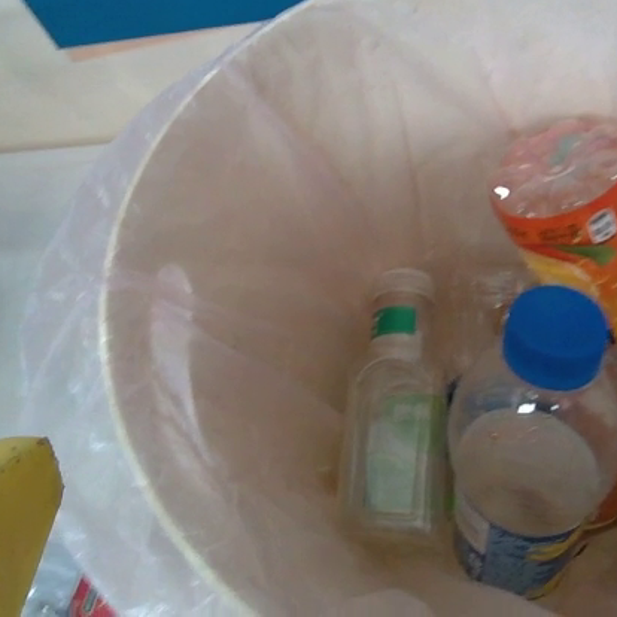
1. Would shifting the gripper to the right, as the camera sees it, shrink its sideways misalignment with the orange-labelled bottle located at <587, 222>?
Yes.
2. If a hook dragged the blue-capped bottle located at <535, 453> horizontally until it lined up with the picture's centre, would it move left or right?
Left.
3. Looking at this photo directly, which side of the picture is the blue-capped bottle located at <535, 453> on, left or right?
Right.
